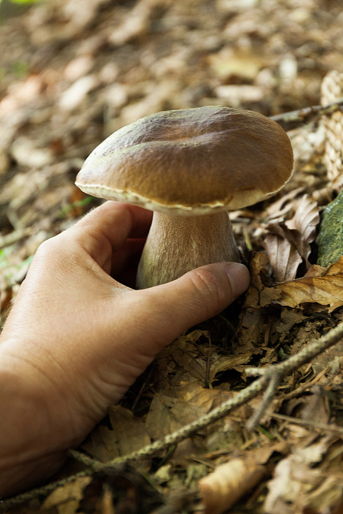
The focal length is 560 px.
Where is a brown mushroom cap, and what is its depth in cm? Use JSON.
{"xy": [192, 162], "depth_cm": 29.7}
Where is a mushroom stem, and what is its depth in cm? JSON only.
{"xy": [184, 245], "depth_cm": 36.2}
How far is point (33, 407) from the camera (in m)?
0.290
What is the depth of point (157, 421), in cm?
30.9
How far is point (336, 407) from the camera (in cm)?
27.9
